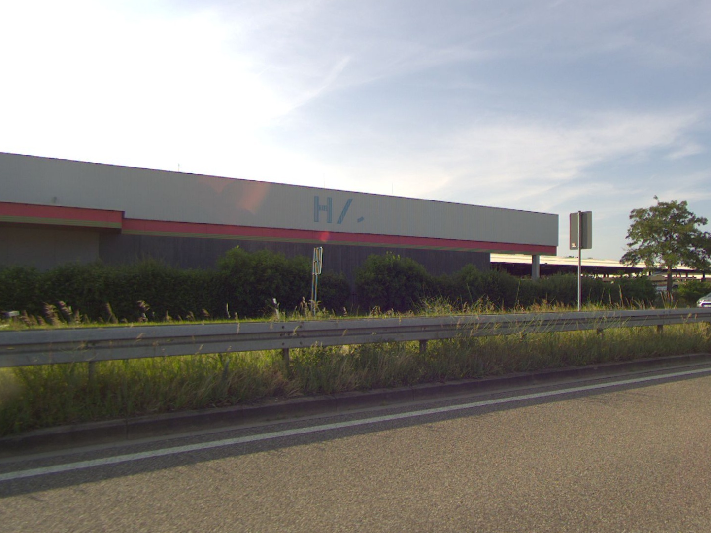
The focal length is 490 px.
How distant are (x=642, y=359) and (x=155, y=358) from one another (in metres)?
7.47

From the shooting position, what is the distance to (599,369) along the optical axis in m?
7.35

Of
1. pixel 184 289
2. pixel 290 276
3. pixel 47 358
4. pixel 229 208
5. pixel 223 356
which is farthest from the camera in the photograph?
pixel 229 208

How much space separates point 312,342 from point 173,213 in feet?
108

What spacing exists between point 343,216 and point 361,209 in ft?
6.16

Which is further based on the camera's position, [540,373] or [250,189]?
[250,189]

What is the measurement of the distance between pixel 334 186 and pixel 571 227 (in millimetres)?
30616

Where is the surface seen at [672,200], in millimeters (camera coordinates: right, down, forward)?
(33737, -6809, 48879)

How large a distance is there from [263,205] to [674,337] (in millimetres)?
33131

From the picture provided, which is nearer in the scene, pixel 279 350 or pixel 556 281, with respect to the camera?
pixel 279 350

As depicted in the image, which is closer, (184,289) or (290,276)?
(184,289)

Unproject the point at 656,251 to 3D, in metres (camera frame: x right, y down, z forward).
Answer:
(32.32, -1.54, 49.56)

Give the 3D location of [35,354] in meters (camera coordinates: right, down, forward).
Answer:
(-2.94, 0.78, 4.75)

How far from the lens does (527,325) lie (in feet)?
24.7

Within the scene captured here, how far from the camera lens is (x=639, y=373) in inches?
279

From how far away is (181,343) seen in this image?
17.6 feet

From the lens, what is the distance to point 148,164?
1385 inches

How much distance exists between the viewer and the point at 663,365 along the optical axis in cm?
769

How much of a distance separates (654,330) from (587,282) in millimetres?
34159

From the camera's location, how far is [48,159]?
3278cm

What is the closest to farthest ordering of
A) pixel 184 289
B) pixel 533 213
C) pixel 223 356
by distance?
pixel 223 356
pixel 184 289
pixel 533 213

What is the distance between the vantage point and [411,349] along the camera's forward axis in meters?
6.79

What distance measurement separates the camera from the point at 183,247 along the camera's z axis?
36160 mm
